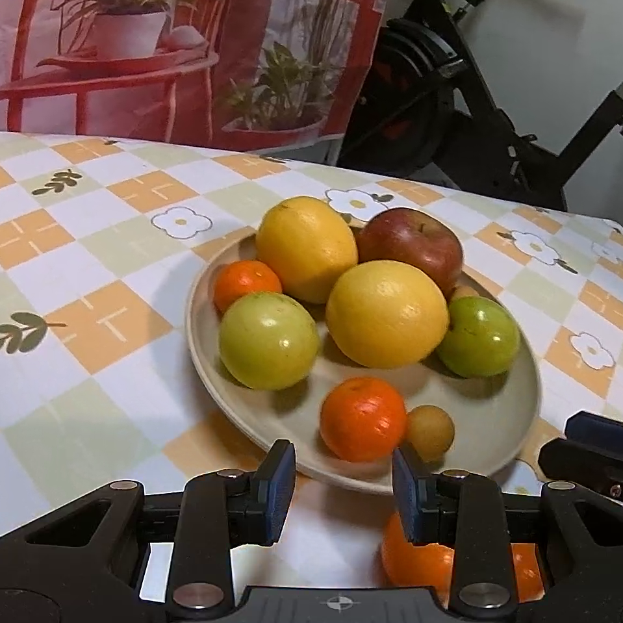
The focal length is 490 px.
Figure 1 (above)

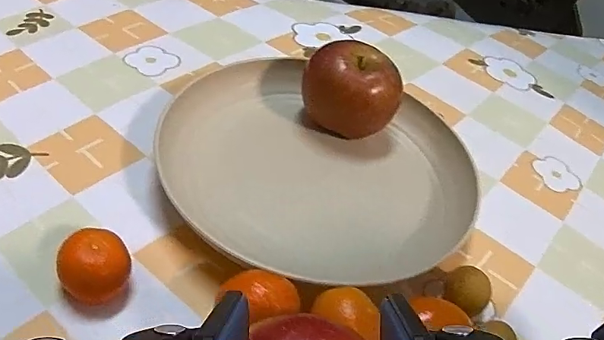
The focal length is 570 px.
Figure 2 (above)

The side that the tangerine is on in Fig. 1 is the right.
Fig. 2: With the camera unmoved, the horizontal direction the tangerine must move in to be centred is right.
